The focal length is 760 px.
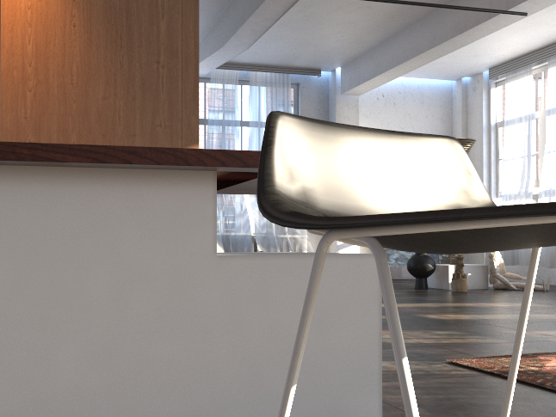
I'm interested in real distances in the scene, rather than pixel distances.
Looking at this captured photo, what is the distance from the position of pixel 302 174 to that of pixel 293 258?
158 cm

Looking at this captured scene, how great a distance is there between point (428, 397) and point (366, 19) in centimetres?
860

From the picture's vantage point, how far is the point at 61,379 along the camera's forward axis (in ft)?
6.98

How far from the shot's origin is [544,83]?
519 inches

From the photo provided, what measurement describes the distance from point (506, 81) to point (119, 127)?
11.0 m

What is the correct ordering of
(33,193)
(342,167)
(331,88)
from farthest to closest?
(331,88)
(33,193)
(342,167)

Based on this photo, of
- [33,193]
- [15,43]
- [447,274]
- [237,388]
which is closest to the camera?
[33,193]

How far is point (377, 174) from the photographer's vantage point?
87 centimetres

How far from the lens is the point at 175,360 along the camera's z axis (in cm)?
222

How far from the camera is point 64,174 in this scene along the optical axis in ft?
7.07

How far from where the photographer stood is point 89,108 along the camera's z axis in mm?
4241

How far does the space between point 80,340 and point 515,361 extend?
151 centimetres

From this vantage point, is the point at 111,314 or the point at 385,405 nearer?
the point at 111,314

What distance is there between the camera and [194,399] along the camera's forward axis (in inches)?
87.9

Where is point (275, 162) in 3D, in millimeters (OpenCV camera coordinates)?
(-2, -44, 736)

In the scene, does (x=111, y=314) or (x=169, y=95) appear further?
(x=169, y=95)

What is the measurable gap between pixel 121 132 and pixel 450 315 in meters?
4.24

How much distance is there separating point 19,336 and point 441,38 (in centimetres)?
944

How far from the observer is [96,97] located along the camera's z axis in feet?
14.0

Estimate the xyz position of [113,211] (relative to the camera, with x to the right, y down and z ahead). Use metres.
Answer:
(-0.47, 0.01, 2.19)

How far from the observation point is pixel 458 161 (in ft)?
3.10

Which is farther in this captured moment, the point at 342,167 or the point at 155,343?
the point at 155,343

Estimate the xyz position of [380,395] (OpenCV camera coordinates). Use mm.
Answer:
(328, 595, 2408)
